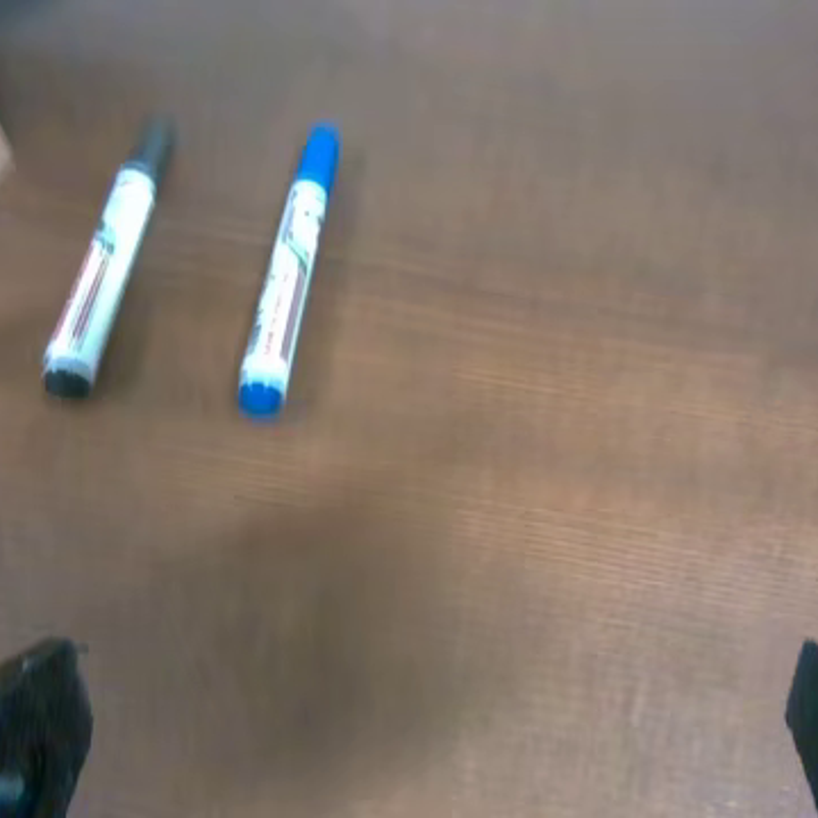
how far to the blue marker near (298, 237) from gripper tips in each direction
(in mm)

Left by 56 millimeters / up by 14 millimeters / forward by 205 millimeters

